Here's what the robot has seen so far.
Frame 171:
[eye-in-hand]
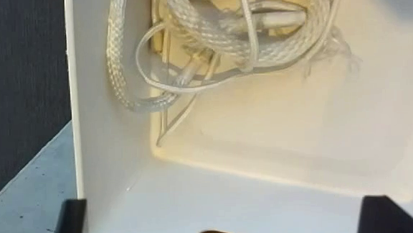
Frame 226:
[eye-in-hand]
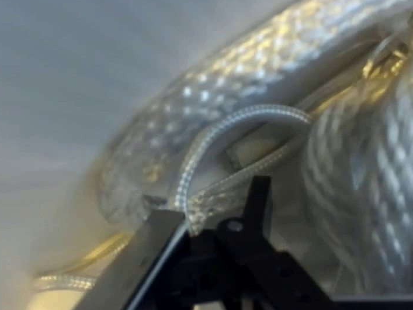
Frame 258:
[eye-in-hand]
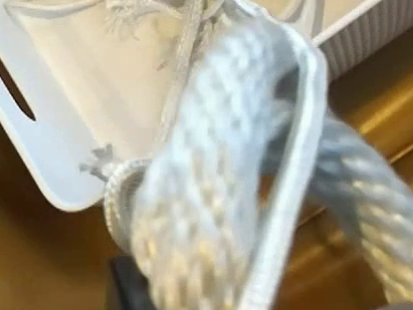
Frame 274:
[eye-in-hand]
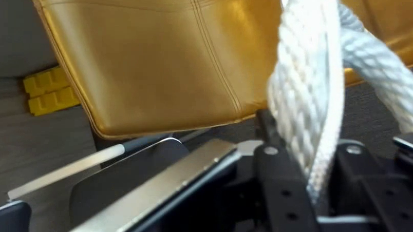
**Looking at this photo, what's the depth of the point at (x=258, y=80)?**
Roughly 24in

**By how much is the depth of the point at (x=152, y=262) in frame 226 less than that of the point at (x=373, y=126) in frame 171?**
16in

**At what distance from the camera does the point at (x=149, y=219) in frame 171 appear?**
Roughly 20in

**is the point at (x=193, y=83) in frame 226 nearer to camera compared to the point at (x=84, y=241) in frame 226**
Yes

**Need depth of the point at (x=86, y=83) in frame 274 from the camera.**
Roughly 16in

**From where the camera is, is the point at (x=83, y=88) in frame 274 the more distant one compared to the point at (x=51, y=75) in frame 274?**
No

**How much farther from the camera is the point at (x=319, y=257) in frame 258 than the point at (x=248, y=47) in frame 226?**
20in

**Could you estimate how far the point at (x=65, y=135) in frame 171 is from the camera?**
Roughly 41in

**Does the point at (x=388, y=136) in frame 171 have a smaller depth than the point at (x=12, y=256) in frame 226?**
No

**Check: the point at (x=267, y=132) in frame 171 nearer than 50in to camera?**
Yes

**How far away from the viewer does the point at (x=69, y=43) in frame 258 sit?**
Roughly 27in

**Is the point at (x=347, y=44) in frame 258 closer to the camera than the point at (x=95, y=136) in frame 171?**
No

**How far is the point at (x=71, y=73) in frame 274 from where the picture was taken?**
Roughly 16in

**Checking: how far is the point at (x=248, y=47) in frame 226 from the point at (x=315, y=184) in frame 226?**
Roughly 2in

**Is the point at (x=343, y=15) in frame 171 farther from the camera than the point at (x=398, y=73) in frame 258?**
No

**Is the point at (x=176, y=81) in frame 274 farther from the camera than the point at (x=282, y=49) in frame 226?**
Yes

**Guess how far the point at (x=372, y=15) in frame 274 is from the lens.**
Roughly 21in

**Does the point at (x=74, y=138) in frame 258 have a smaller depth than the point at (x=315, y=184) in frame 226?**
No

